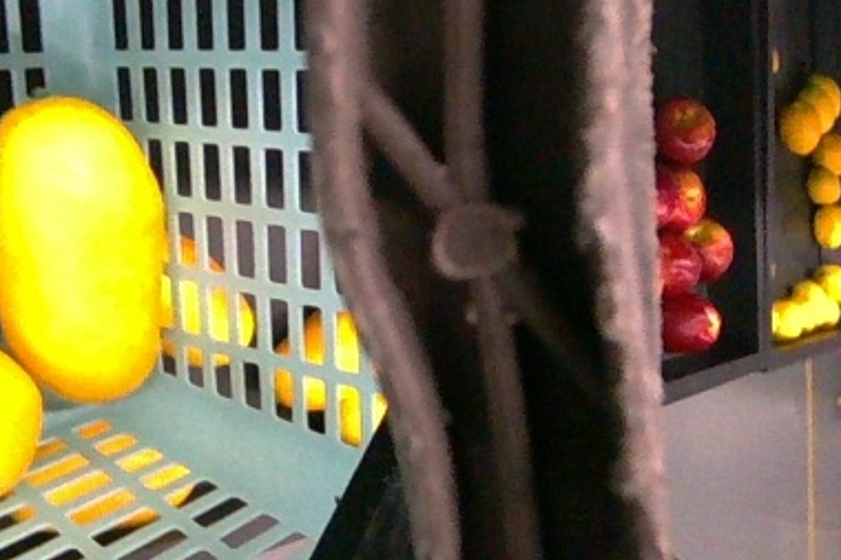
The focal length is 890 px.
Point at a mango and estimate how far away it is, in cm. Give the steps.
Pixel: (74, 244)
Opposite edges: (75, 98), (75, 399)
Size in the image = 399 - 98 = 301 px
True size ~ 10.1 cm
Distance from the camera = focal length * true size / size in the image = 890 * 10.1 / 301 = 29.9 cm
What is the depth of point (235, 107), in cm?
29.9
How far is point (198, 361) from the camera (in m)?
0.33
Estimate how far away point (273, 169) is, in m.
0.29
